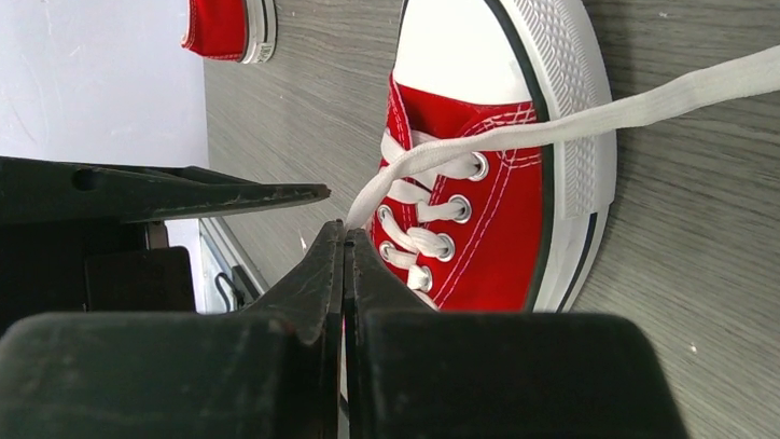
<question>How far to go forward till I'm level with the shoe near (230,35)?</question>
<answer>9.4 in</answer>
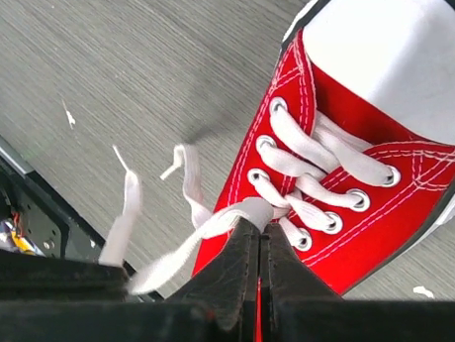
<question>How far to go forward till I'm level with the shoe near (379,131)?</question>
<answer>0.9 in</answer>
